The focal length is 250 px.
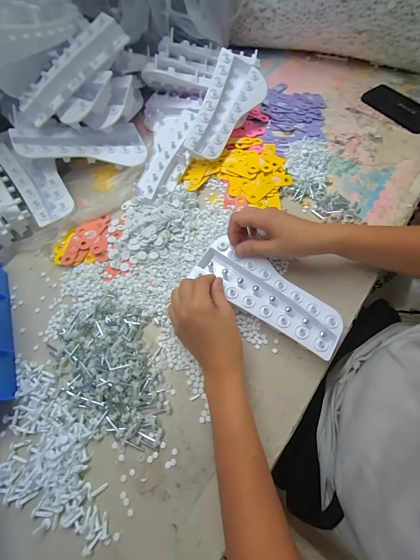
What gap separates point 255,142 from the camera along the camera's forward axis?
1.744ft

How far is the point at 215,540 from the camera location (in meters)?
0.281

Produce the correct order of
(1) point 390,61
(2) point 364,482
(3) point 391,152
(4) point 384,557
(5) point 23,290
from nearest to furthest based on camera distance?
(4) point 384,557
(2) point 364,482
(5) point 23,290
(3) point 391,152
(1) point 390,61

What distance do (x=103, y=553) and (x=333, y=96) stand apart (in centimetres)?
94.2

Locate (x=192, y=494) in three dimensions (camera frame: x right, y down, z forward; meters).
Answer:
(-0.022, 0.261, 0.298)

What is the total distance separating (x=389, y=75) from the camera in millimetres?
634

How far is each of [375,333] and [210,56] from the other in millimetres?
681

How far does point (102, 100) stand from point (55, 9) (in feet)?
0.566

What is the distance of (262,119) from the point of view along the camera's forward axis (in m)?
0.574

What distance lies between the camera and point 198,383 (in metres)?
0.347

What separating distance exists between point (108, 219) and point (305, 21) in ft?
2.148

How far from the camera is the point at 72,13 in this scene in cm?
45.6

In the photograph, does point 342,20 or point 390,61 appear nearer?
point 342,20

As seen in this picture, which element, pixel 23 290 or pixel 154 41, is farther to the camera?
pixel 154 41

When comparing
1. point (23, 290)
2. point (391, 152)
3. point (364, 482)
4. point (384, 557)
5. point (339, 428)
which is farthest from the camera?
point (391, 152)

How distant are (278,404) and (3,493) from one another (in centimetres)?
36.5

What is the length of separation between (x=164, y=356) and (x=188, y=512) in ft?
0.600

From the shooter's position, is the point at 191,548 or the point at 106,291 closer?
the point at 191,548

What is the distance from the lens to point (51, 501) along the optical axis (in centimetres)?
29.9

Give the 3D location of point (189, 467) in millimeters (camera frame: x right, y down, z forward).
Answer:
(-26, 237, 311)

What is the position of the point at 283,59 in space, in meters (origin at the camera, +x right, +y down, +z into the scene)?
(0.206, -0.622, 0.695)

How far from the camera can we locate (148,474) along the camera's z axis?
0.310m

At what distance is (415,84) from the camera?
625 millimetres
